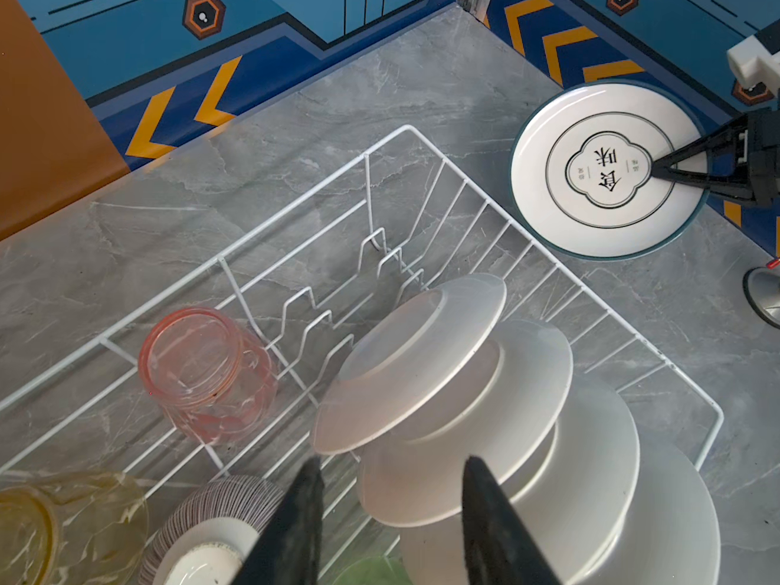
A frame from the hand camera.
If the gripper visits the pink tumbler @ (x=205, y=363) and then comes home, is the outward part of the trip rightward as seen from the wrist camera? no
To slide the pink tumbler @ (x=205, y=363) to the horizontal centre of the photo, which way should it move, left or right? right
